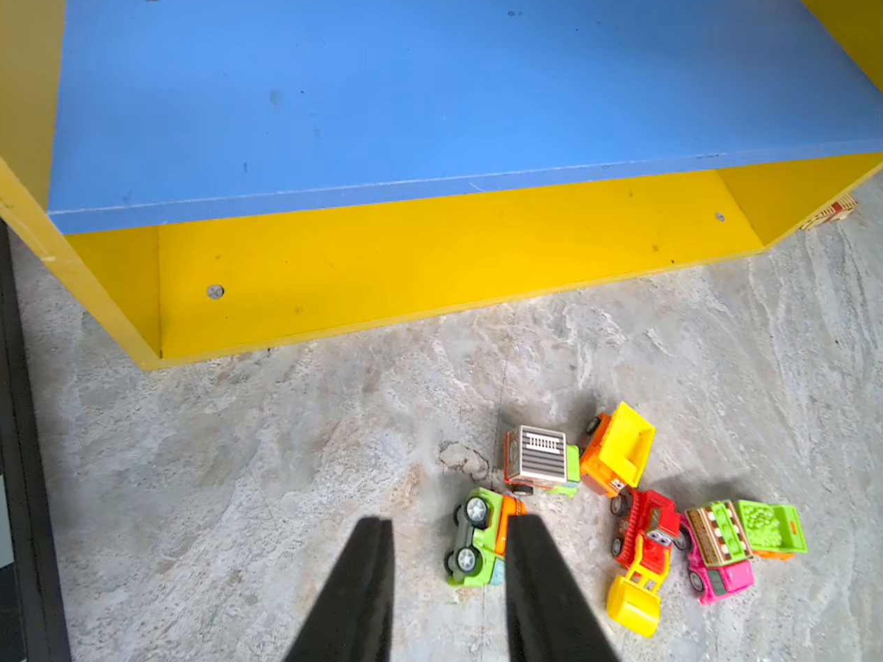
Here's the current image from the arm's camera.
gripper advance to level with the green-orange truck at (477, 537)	10.0cm
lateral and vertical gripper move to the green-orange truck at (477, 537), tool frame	Right 1.5cm, down 14.1cm
